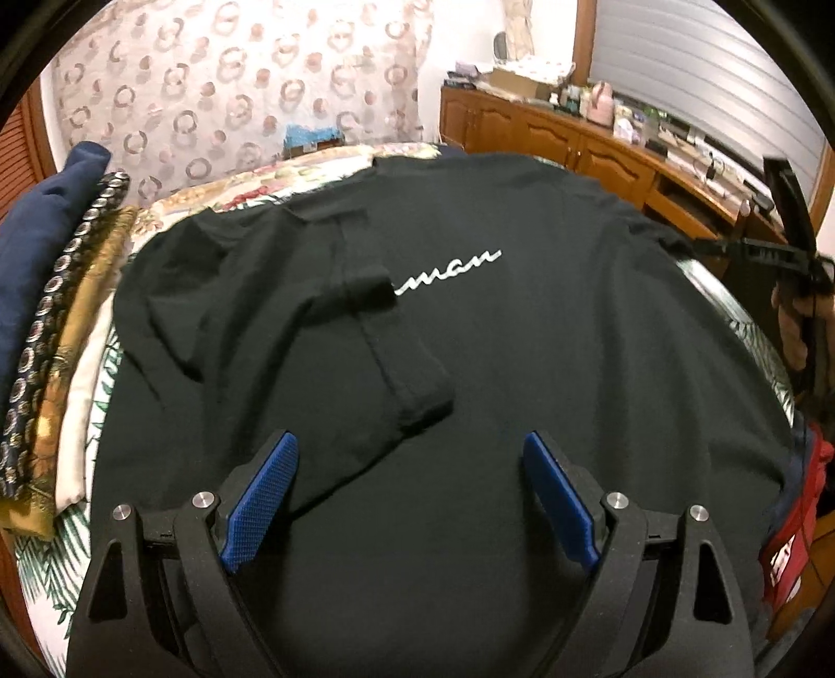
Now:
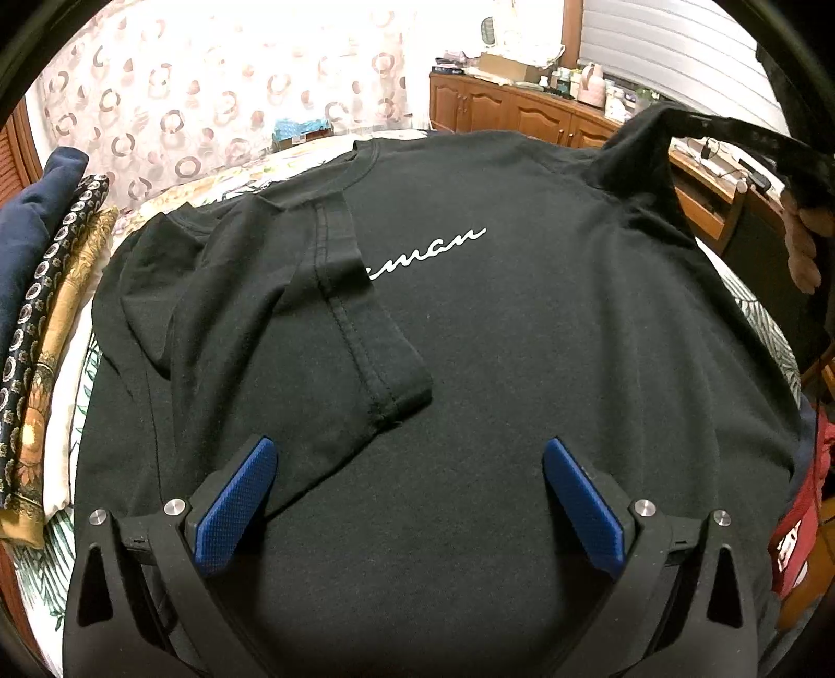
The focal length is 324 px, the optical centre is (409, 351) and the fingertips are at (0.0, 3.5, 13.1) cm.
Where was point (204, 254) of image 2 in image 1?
[233, 261]
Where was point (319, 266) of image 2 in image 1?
[348, 280]
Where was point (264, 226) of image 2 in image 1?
[291, 238]
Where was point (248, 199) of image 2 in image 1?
[275, 210]
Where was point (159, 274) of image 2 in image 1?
[184, 276]
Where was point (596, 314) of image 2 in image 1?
[601, 337]
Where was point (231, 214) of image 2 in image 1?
[260, 224]
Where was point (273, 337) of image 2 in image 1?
[303, 345]
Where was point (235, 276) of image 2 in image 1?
[265, 285]
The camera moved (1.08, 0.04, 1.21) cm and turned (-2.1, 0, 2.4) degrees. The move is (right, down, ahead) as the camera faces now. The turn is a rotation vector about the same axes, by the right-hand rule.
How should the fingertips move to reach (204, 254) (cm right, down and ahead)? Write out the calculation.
Match in image 1: (233, 261)
Lens distortion: too large to triangulate
Depth ≈ 16.4 cm
Right of the camera ≈ -12.6 cm
Down from the camera ≈ -6.0 cm
Offset = (right, down, depth) − fingertips = (-12.6, -6.0, 16.4) − (0.0, 3.5, 13.1) = (-12.6, -9.5, 3.3) cm
If I closed now, would that point be between the fingertips? no
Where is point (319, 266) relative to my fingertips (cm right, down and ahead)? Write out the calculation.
Match in image 1: (348, 280)
Lens distortion: too large to triangulate
Depth ≈ 15.3 cm
Right of the camera ≈ -4.5 cm
Down from the camera ≈ -4.2 cm
Offset = (right, down, depth) − fingertips = (-4.5, -4.2, 15.3) − (0.0, 3.5, 13.1) = (-4.5, -7.7, 2.2) cm
If I closed now, would that point be between the fingertips? no
